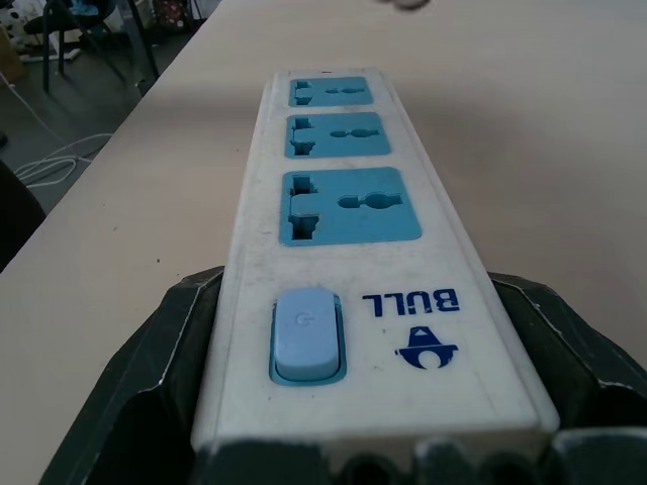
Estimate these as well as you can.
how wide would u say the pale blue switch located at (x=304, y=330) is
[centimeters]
1.0 centimeters

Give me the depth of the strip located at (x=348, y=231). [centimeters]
8.6 centimeters

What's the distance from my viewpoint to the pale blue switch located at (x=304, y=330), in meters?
0.066 meters

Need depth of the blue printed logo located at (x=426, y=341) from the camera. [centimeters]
6.5 centimeters

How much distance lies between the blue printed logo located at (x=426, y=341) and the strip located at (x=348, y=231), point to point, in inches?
1.2 inches

